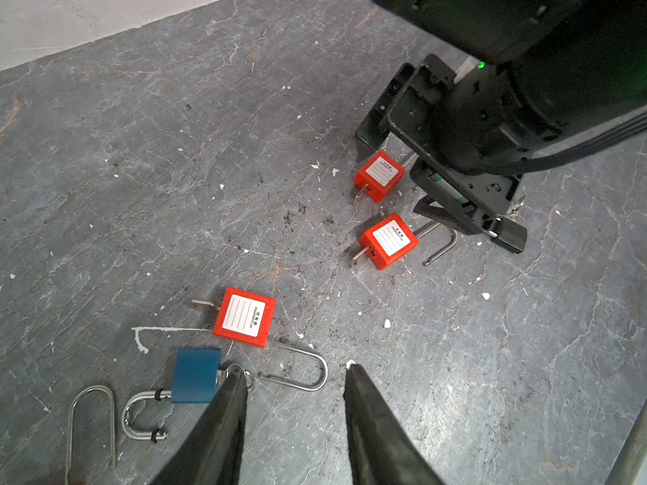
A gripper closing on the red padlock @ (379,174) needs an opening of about 3.9 cm.
